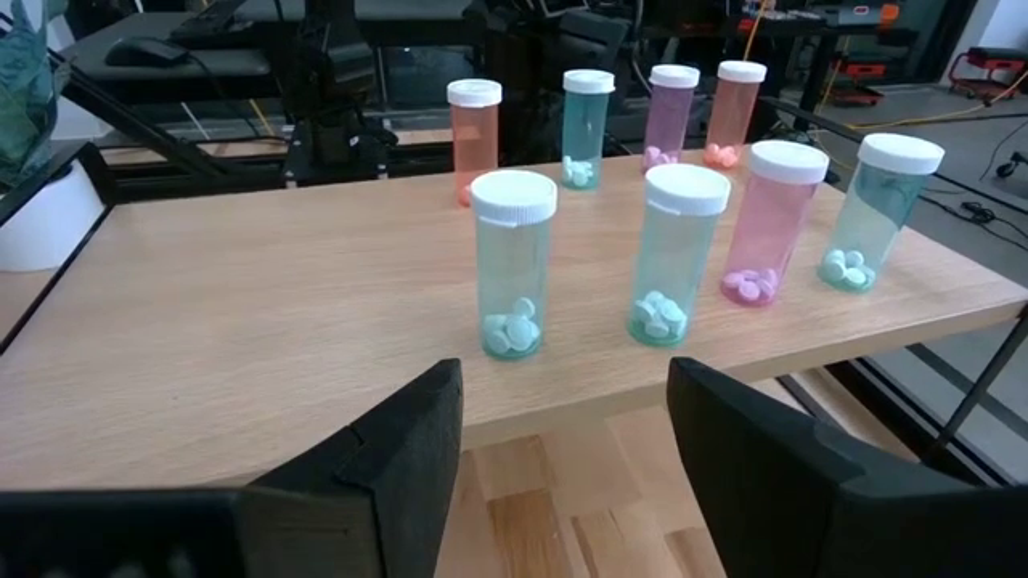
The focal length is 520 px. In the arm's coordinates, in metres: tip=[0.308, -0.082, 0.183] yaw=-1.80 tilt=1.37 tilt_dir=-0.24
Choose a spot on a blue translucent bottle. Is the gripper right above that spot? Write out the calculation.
Blue translucent bottle: at (587, 82)
Spot straight below the gripper: (558, 516)
Gap right in the image: about 0.022 m
Gap up in the image: about 0.205 m
Image right, in the arm's axes = (cos(yaw), sin(yaw)) = (cos(-1.80), sin(-1.80)) = (-0.227, -0.974)
Image up, in the arm's axes = (-sin(yaw), cos(yaw)) = (0.974, -0.227)
Move = gap right * image right + gap up * image up = 0.022 * (-0.227, -0.974) + 0.205 * (0.974, -0.227) = (0.195, -0.068) m
Goal = tip + move = (0.308, -0.082) + (0.195, -0.068) = (0.503, -0.150) m
Distance to move = sqrt(0.195^2 + (-0.068)^2) = 0.207 m
Lined up (within 0.02 m)? 0.207 >= 0.02, so no
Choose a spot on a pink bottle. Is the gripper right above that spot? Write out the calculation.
Pink bottle: at (787, 162)
Spot straight below the gripper: (558, 516)
Gap right in the image: about 0.083 m
Gap up in the image: about 0.095 m
Image right, in the arm's axes = (cos(yaw), sin(yaw)) = (cos(-1.80), sin(-1.80)) = (-0.227, -0.974)
Image up, in the arm's axes = (-sin(yaw), cos(yaw)) = (0.974, -0.227)
Move = gap right * image right + gap up * image up = 0.083 * (-0.227, -0.974) + 0.095 * (0.974, -0.227) = (0.074, -0.102) m
Goal = tip + move = (0.308, -0.082) + (0.074, -0.102) = (0.382, -0.184) m
Distance to move = sqrt(0.074^2 + (-0.102)^2) = 0.126 m
Lined up (within 0.02 m)? 0.126 >= 0.02, so no
